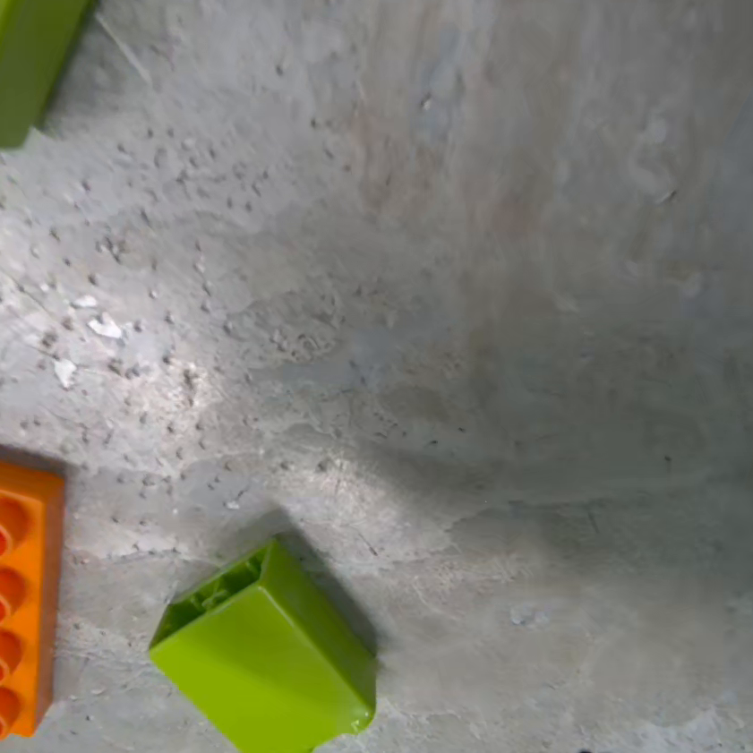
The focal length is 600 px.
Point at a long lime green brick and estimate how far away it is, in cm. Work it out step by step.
Location: (254, 646)
Opposite edges: (205, 716), (336, 610)
Size in the image = √((336 − 205)² + (716 − 610)²) = 169 px
Physical size ≈ 3.5 cm
Distance = focal length × physical size ÷ size in the image = 600 × 3.5 ÷ 169 = 12.4 cm
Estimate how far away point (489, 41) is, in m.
0.091
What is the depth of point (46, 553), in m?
0.126
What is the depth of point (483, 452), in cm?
11.7
